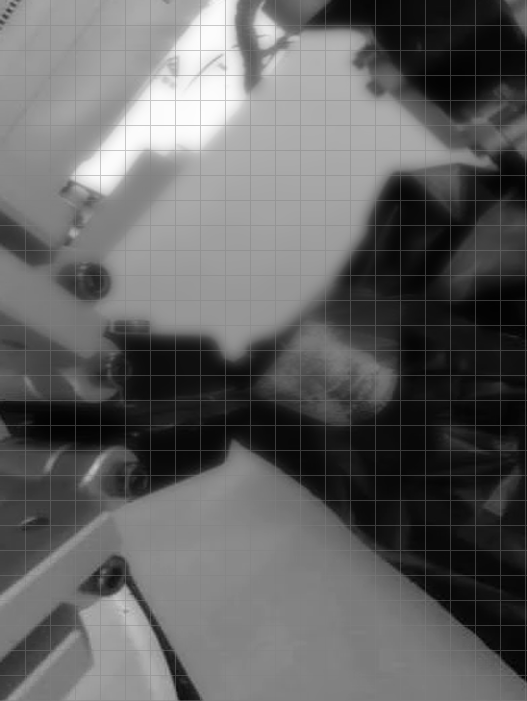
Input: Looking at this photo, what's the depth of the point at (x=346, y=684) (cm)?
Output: I'd say 38.4 cm.
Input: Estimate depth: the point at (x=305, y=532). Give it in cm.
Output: 44.2 cm or so.
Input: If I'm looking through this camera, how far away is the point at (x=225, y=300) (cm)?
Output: I'd estimate 58.3 cm.
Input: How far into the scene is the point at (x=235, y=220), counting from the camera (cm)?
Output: Estimated at 61.6 cm.
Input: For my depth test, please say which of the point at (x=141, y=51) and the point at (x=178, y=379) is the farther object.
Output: It would be the point at (x=141, y=51).
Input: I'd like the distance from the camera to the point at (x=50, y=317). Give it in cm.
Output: The point at (x=50, y=317) sits about 7.2 cm away.
